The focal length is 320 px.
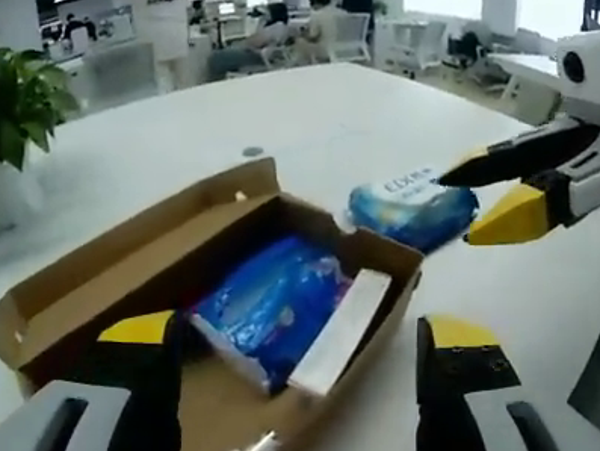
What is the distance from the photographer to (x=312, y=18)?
2.86 meters

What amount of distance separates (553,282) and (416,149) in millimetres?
360

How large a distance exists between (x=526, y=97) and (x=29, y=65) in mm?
2741

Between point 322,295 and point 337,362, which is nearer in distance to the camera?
point 337,362

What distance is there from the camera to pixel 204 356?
266mm

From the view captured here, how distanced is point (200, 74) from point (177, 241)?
115.23 inches

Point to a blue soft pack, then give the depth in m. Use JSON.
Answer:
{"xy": [269, 303], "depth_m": 0.241}

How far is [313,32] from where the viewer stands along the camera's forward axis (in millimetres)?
2918

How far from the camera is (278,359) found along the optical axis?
0.752 feet

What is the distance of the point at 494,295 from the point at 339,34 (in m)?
3.22

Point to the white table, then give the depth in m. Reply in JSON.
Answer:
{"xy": [292, 144], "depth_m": 0.593}

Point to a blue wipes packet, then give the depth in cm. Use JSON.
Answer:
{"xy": [411, 209], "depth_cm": 33.3}

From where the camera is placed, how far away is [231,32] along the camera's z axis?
2.97 meters

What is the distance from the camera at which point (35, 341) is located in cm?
18.4

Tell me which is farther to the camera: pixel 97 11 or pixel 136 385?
pixel 97 11

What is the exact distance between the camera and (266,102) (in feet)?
2.62

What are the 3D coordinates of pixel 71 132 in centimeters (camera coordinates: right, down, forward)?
(-66.7, -25.0, 73.4)

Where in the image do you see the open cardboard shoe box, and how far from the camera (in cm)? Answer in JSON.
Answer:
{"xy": [201, 289], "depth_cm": 27.1}

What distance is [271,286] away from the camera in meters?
0.25

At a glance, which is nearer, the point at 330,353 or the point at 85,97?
the point at 330,353

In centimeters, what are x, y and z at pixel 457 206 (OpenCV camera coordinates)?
(19.1, -1.9, 35.7)
